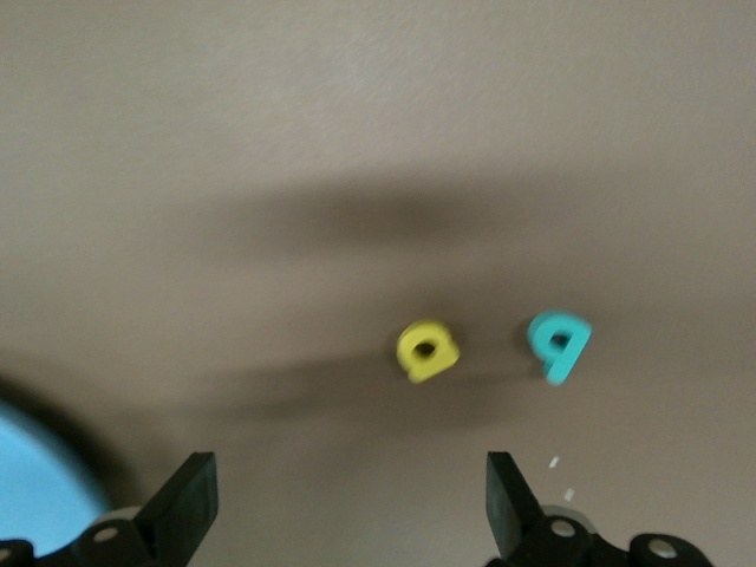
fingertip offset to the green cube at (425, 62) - not in the image
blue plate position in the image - (34, 484)
